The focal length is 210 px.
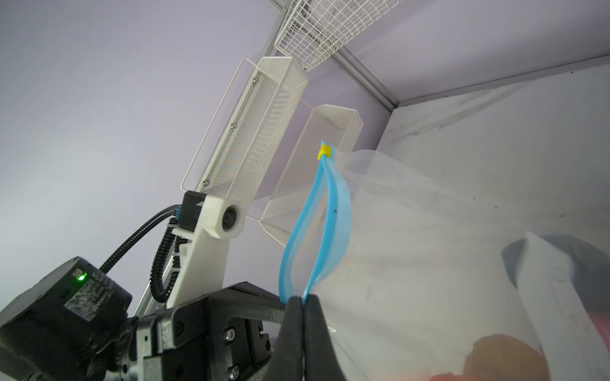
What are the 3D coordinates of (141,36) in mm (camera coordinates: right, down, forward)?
(-326, -282, 435)

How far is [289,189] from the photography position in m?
0.579

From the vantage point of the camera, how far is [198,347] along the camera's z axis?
0.472 feet

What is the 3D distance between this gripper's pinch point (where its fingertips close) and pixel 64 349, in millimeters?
176

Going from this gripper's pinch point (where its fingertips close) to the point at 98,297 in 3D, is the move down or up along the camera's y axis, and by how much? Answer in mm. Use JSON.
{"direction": "down", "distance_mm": 31}

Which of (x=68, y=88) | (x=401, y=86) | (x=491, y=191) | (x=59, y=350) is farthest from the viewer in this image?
(x=401, y=86)

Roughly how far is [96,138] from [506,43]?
78.7 cm

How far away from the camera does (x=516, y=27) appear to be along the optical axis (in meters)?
0.348

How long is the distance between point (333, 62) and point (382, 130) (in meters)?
0.254

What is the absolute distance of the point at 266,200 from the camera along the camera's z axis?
0.575 metres

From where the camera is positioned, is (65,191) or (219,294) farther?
(65,191)

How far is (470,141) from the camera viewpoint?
426 mm

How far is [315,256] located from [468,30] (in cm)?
49.4

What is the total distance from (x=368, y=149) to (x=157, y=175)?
1.916ft

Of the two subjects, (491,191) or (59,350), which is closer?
(59,350)

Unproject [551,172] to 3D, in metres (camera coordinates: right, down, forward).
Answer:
(0.362, -0.016, 0.310)

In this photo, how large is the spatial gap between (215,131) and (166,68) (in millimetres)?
153

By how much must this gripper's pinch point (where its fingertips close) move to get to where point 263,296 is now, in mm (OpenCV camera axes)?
(-28, 29, 67)

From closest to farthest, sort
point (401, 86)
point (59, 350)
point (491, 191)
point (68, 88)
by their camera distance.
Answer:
point (59, 350)
point (491, 191)
point (68, 88)
point (401, 86)

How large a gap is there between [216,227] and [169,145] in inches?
15.54

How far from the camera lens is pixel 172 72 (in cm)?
46.1

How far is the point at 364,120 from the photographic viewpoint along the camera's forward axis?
2.216 ft

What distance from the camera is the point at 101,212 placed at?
447 mm

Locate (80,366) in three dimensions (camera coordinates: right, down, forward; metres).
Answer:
(-0.155, 0.120, 0.150)

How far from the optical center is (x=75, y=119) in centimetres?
41.4

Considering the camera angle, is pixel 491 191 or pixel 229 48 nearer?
pixel 491 191

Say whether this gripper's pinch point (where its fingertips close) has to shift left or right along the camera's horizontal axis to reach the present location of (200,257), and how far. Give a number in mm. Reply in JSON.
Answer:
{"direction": "left", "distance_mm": 79}
